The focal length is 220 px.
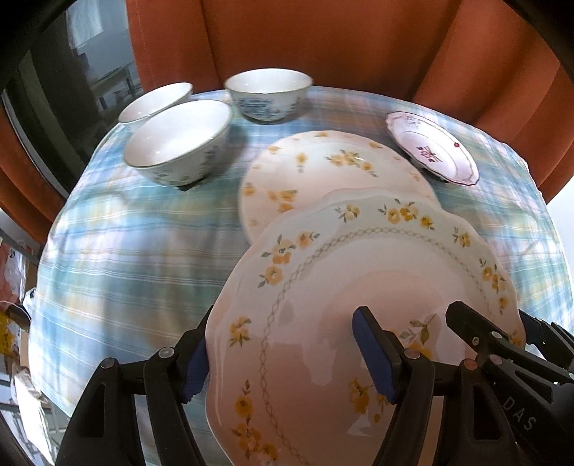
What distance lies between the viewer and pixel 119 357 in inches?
5.67

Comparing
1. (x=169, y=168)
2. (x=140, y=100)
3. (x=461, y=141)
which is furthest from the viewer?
(x=461, y=141)

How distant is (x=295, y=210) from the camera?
116mm

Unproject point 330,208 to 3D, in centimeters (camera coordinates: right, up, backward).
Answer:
(2.3, 2.4, -12.1)

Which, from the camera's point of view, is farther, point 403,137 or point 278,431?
point 403,137

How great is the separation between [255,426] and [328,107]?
429 millimetres

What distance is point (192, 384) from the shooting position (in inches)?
2.56

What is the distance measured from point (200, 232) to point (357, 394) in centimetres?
19.1

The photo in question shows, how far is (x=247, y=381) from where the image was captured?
0.084 metres

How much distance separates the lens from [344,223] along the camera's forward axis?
0.126 meters

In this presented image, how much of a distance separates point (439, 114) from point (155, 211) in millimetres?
588

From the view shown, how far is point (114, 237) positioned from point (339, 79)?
1.583 feet

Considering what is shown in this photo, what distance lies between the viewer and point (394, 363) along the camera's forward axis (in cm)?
6.4

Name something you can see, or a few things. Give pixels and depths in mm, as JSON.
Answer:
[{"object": "checked cloth", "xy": [125, 251], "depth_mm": 193}]

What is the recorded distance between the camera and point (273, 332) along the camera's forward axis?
10.2 centimetres

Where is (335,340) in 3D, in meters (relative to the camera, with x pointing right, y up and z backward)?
(0.025, -0.049, -0.111)

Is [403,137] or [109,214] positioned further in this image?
[403,137]

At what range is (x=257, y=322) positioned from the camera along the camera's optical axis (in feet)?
0.323
